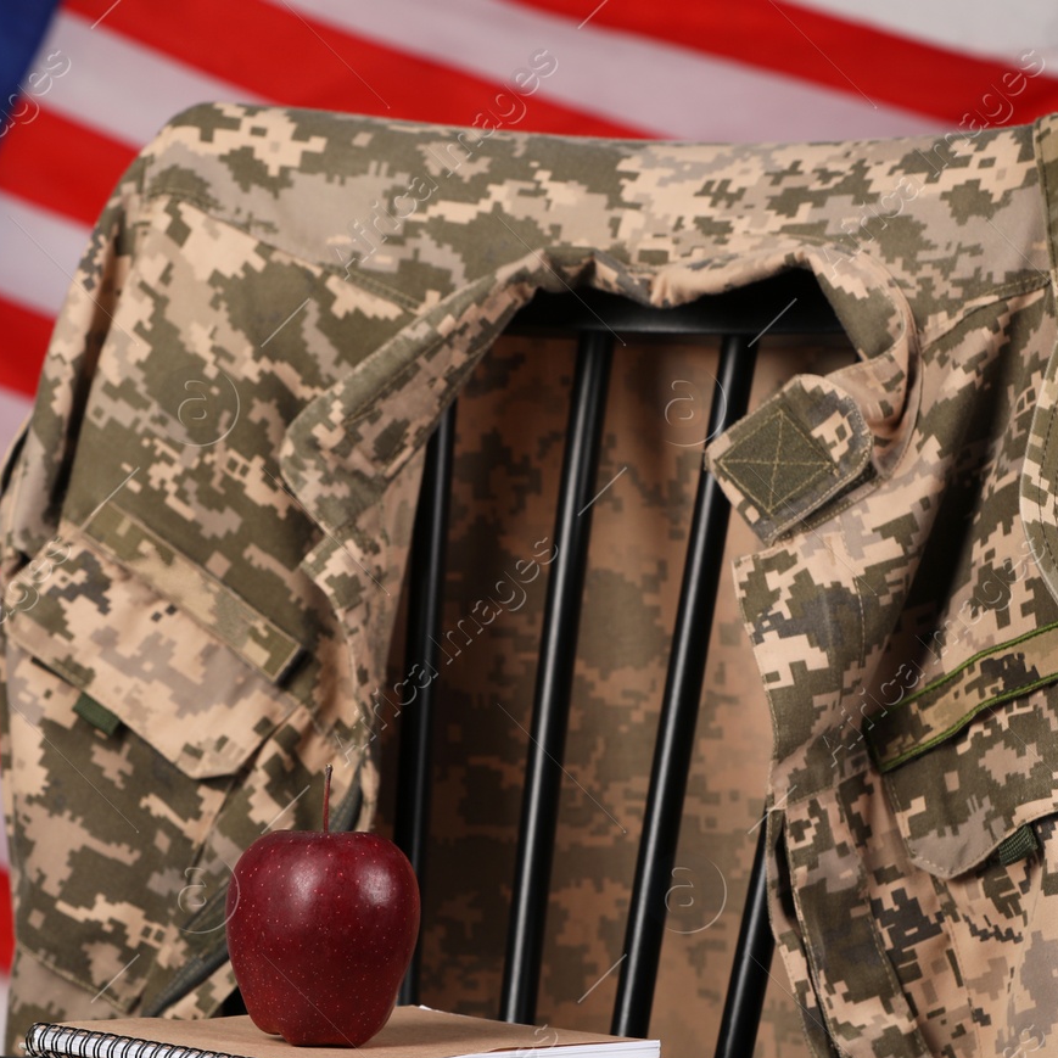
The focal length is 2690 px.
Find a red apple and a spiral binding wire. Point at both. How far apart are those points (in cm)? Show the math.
Red apple: pixel (322, 931), depth ≈ 100.0 cm
Spiral binding wire: pixel (139, 1056), depth ≈ 96.6 cm
Gap across the image ≈ 7.6 cm
Depth gap = 100.0 - 96.6 = 3.4 cm
Straight-line distance = √(gap across the image² + depth gap²) = √(7.6² + 3.4²) = 8.3 cm
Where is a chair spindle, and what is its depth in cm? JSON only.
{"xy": [682, 710], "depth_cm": 122.9}
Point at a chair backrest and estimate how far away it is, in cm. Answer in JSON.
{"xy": [558, 653], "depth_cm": 124.6}
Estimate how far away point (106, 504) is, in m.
1.265
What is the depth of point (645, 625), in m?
1.349
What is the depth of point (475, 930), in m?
1.364
